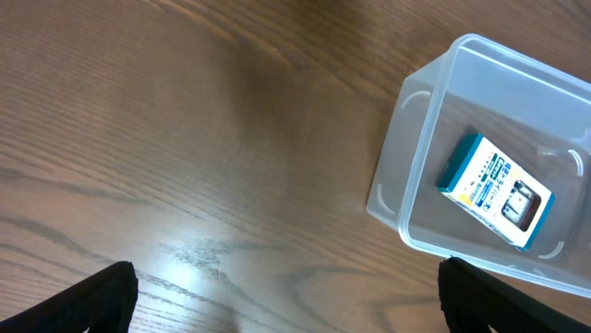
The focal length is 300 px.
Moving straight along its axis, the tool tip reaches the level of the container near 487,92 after 26.7 cm.
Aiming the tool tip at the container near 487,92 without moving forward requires 21.2 cm to the right and 0.1 cm up.
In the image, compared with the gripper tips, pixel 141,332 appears lower.
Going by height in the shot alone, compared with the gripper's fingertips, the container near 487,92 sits higher.
